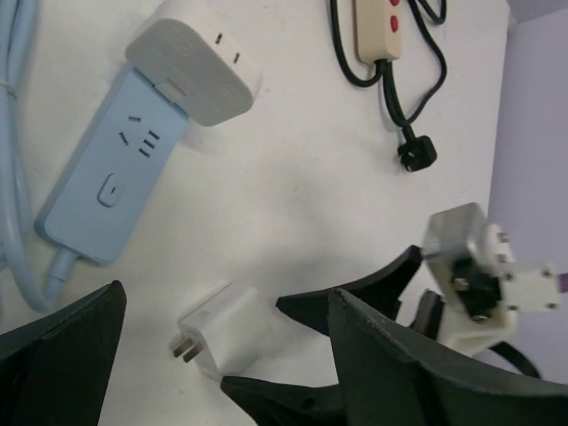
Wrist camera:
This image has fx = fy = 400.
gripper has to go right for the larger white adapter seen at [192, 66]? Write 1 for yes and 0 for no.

0

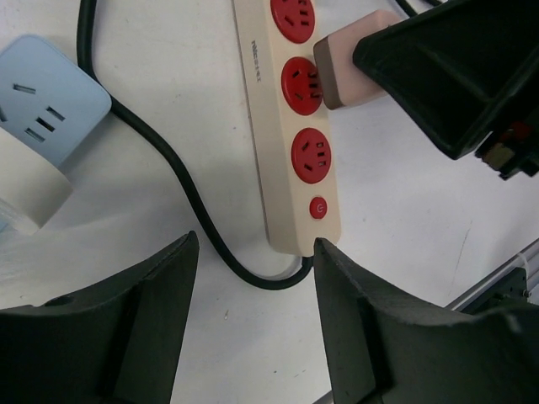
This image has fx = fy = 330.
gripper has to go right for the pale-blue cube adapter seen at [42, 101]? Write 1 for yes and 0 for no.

0

